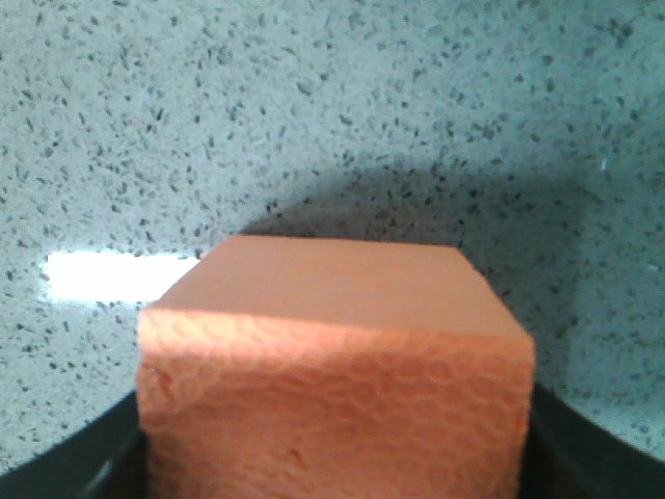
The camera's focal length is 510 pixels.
Query: Check: point x=554, y=161 nearer than 200 millimetres to camera?
Result: yes
Query: What is the distance between the camera and point x=614, y=404? Use millimetres. Reply in plain English.
Result: The depth is 140 millimetres.
Query: Camera-to-point x=390, y=87 range? Use millimetres. Reply in plain English.
Result: Somewhere near 130 millimetres.
Query: How far off is point x=408, y=165 from whoever took this picture? Use millimetres. Reply in plain English.
Result: About 133 millimetres from the camera.
Query: Depth of point x=320, y=49 from the viewer? Use millimetres. Reply in plain English.
Result: That's 129 millimetres.
